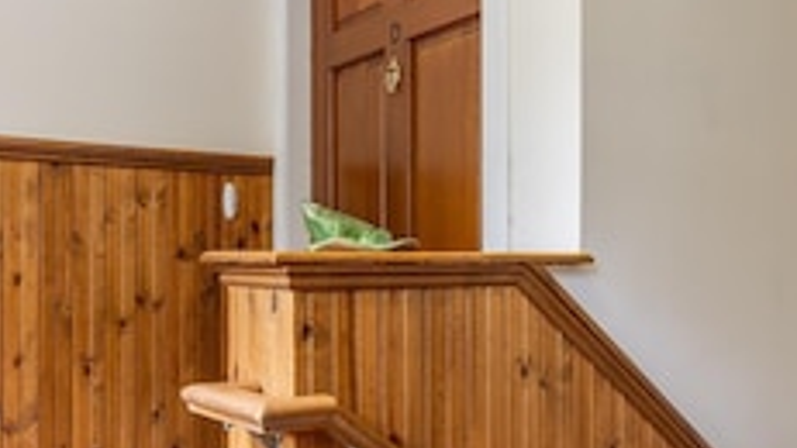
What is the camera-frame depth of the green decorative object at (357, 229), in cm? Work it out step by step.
Edges: (300, 205), (414, 245)
Actual size across the view ≈ 20.7 cm
Size in the image = √((414 − 300)² + (245 − 205)²) = 121 px
Focal length ≈ 880 px
Distance from the camera = focal length × actual size / size in the image = 880 × 20.7 / 121 = 150.5 cm
